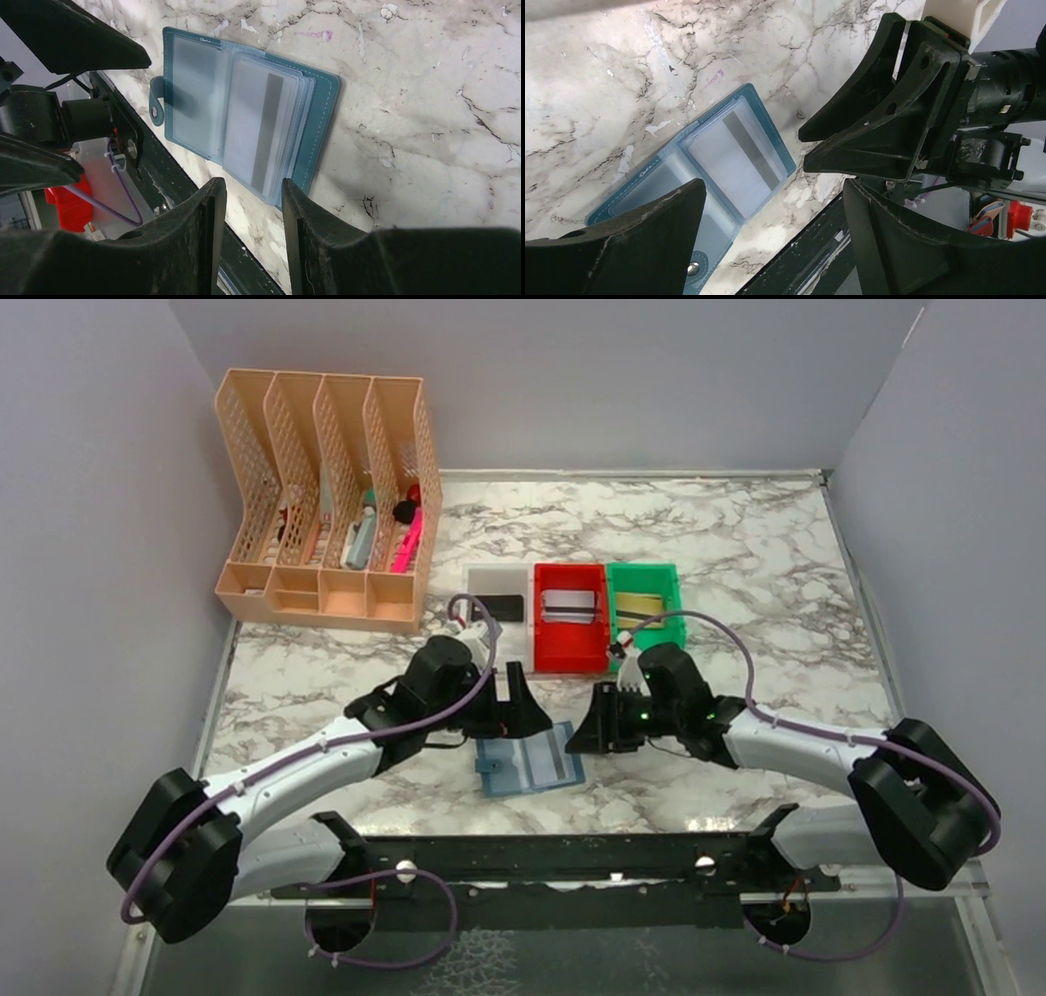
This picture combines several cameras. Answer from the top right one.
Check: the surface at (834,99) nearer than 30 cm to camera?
Yep.
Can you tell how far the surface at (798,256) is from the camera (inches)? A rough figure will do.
Approximately 12 in.
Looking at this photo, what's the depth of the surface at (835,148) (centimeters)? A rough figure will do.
Approximately 20 cm.
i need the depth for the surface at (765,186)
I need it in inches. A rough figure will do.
Approximately 10 in.
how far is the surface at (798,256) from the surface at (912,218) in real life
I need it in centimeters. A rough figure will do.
Approximately 25 cm.
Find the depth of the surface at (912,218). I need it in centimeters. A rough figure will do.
Approximately 9 cm.
